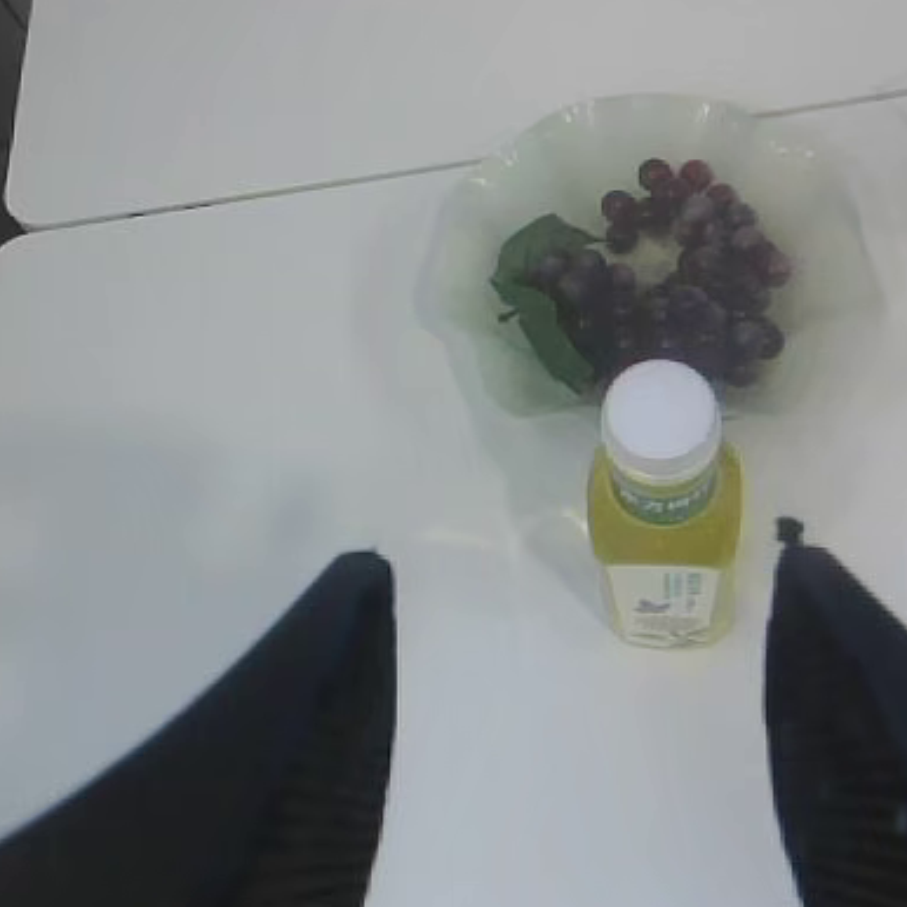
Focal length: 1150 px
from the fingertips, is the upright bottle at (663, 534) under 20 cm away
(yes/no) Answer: No.
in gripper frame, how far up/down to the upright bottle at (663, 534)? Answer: Down: 15.4 cm.
